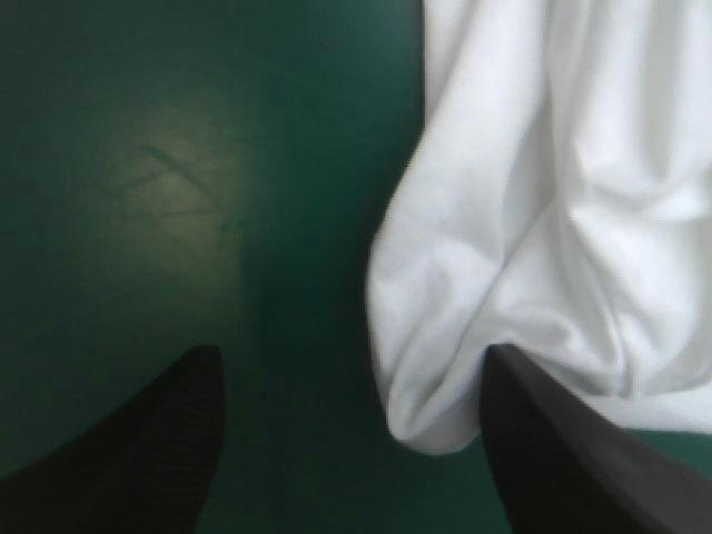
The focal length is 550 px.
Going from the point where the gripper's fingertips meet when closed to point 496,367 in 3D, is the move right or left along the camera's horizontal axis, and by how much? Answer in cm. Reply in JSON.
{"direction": "right", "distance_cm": 2.7}

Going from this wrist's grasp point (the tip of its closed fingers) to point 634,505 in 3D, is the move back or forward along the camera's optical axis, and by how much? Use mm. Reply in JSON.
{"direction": "back", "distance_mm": 56}

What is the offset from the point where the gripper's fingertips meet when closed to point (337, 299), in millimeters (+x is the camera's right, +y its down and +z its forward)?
(-5, -17, 13)

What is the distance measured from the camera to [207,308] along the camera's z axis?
5.34 inches

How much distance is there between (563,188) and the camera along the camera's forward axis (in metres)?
0.117

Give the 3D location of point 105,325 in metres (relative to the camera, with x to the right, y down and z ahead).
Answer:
(-0.062, 0.022, 0.139)

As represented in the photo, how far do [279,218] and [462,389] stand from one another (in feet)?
0.186

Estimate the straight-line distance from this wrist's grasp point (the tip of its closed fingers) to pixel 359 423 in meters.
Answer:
0.025

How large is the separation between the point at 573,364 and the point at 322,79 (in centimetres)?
8.2

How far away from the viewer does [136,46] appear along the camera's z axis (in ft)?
0.403

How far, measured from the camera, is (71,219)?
0.438 ft

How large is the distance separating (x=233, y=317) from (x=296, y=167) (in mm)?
41

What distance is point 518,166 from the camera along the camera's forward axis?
4.76 inches

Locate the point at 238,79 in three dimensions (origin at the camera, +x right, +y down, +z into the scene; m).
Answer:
(-0.025, -0.036, 0.123)

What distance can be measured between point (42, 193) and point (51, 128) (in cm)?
1.6

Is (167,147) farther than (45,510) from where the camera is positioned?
Yes

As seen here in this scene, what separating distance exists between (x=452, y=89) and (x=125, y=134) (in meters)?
0.075

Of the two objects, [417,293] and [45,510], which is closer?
[45,510]

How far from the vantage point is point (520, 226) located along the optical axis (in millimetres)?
123

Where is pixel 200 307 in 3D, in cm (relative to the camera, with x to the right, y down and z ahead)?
(-3.7, 1.7, 13.6)

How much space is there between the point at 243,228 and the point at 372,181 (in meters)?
0.033

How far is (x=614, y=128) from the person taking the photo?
113 millimetres

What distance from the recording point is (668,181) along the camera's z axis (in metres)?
0.111

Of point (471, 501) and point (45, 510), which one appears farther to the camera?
point (471, 501)

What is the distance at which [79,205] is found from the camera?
0.434 feet
